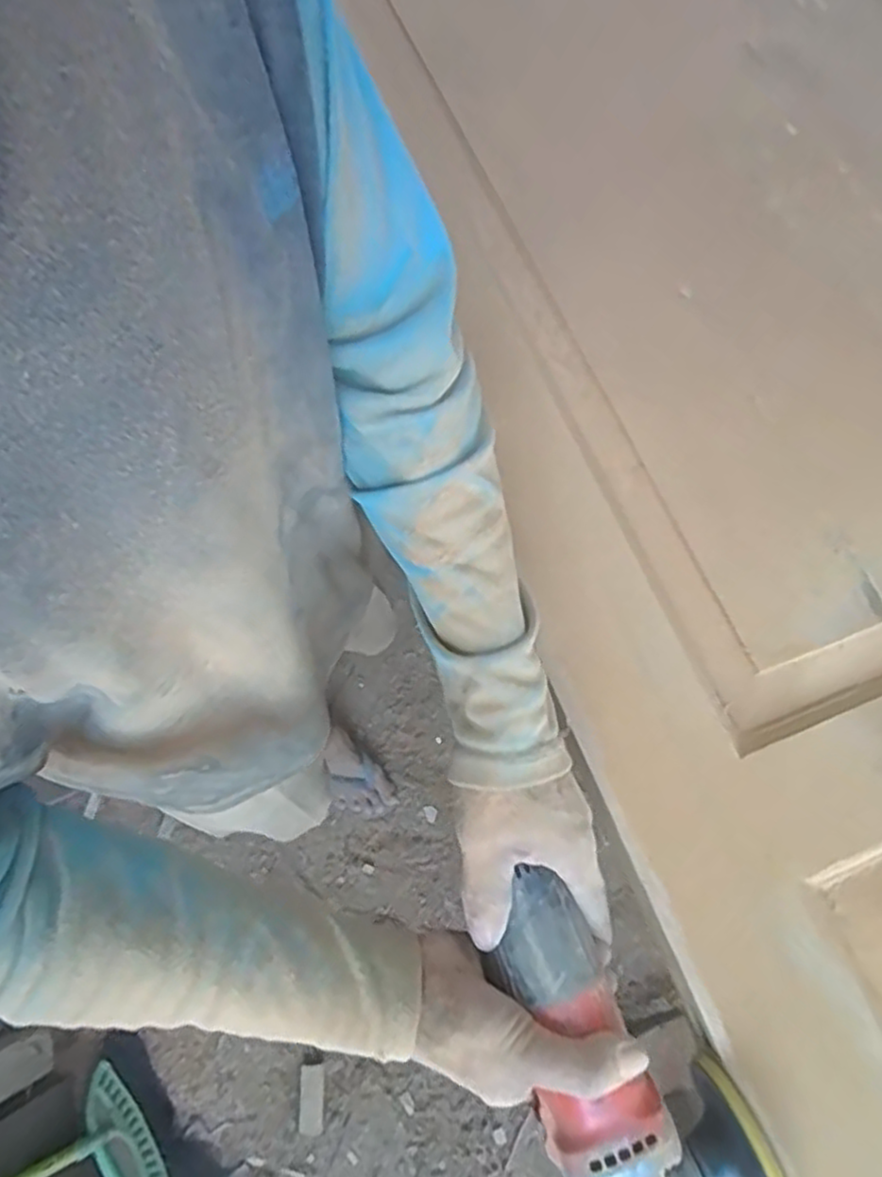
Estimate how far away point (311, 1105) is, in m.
1.11
